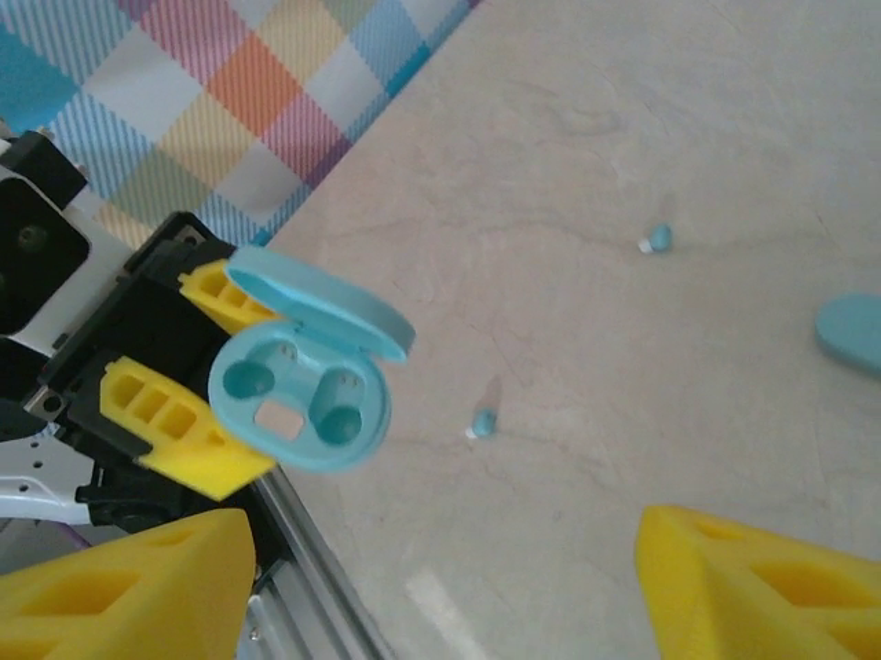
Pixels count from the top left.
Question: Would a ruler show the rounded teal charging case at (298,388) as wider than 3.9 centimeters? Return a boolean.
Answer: True

